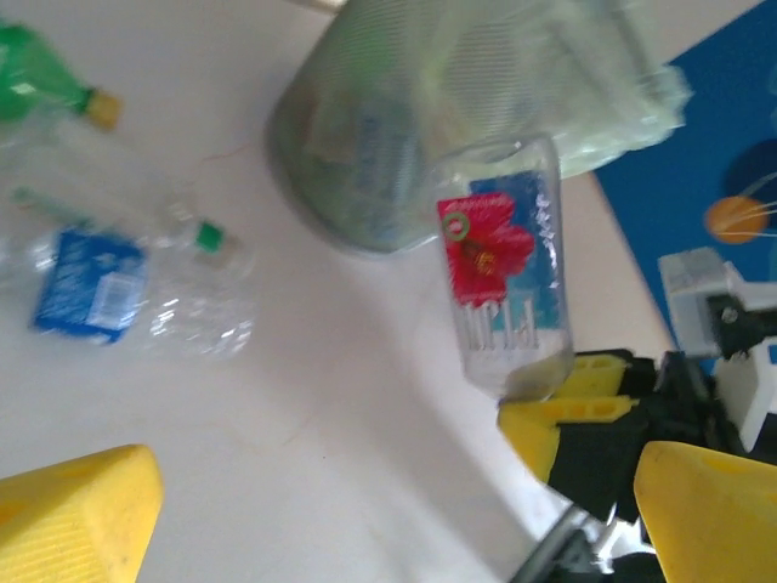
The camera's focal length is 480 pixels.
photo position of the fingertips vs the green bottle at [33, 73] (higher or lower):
lower
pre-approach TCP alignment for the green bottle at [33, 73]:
left by 222 mm / up by 66 mm
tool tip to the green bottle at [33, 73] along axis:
248 mm
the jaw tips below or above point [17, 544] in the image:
above
